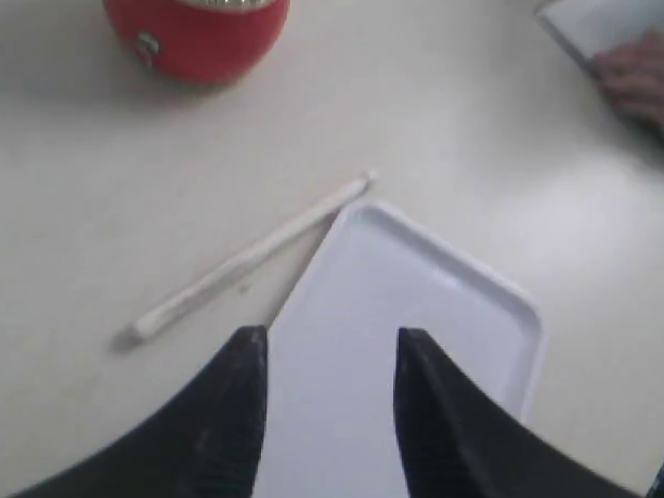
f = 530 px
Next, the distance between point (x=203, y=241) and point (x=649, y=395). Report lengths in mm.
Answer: 386 mm
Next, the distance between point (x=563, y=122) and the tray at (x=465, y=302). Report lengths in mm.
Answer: 256 mm
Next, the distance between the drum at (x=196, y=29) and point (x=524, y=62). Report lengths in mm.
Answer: 377 mm
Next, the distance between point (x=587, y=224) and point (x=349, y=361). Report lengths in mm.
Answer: 284 mm
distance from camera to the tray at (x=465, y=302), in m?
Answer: 0.425 m
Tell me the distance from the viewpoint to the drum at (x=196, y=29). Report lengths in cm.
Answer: 34.9 cm
